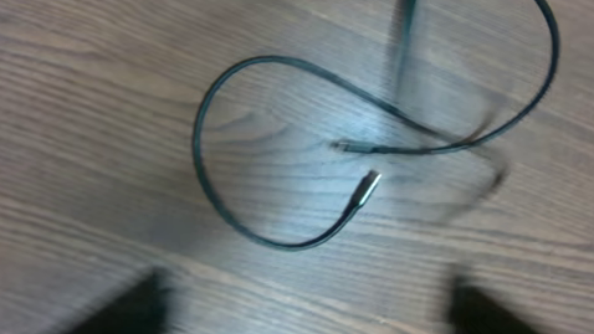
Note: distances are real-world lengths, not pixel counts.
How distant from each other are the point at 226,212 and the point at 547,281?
285 mm

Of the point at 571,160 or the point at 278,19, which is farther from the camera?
the point at 571,160

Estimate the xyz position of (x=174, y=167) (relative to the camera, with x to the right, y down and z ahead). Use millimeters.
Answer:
(-93, 0, 312)

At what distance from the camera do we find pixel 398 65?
1.059 feet

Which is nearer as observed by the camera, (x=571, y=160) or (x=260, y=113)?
(x=260, y=113)

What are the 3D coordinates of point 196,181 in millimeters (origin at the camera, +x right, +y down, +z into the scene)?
(-76, 11, 315)

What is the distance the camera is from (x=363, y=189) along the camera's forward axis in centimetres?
32.8

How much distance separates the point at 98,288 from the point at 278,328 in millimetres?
142

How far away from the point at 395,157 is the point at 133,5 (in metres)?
0.234

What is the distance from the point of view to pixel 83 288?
314 millimetres

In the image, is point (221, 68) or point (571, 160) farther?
point (571, 160)

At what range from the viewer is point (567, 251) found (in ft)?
1.148

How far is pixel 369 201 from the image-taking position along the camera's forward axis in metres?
0.329

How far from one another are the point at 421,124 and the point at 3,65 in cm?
32.0

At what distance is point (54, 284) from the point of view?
0.311 meters

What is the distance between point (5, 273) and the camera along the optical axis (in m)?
0.307

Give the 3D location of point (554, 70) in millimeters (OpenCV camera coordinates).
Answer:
(224, -84, 336)

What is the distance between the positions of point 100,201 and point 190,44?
5.39 inches

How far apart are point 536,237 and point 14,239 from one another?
0.419 meters

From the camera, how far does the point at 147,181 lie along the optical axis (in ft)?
1.021

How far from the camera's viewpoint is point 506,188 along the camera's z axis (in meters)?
0.340
